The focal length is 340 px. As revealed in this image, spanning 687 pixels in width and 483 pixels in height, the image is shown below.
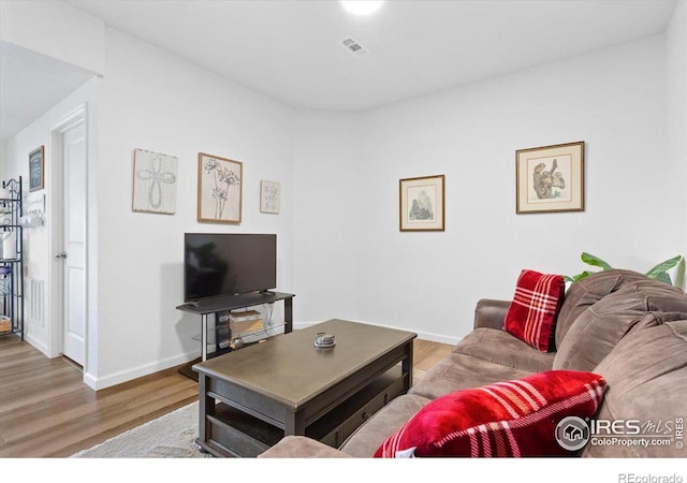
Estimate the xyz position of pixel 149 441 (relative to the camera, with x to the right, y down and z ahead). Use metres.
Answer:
(-1.04, 1.07, 1.83)

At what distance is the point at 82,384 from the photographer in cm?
259

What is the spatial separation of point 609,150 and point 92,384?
174 inches

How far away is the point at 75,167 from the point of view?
122 inches

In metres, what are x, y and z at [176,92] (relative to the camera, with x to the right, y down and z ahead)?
(-1.47, -1.31, 3.00)

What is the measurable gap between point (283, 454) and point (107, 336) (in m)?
2.42

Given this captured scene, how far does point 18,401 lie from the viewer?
2.32 m

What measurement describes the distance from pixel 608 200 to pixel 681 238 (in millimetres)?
661

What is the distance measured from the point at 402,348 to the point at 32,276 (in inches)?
161

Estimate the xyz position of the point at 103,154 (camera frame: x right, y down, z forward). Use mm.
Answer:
(-1790, -653, 2551)

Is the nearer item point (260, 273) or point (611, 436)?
point (611, 436)

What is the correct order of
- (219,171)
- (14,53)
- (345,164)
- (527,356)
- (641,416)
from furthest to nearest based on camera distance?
1. (345,164)
2. (219,171)
3. (14,53)
4. (527,356)
5. (641,416)

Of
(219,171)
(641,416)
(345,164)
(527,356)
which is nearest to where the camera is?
(641,416)

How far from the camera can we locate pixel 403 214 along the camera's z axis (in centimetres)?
396

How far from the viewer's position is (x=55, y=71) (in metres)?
2.50

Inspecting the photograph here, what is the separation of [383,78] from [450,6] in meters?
1.13

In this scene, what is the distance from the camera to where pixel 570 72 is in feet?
9.79

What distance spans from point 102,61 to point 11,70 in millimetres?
703

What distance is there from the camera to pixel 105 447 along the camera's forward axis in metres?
1.80

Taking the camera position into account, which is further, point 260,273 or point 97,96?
point 260,273

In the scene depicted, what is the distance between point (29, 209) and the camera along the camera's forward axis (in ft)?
12.4

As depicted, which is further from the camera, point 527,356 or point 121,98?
point 121,98

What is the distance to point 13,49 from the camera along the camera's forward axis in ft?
7.32
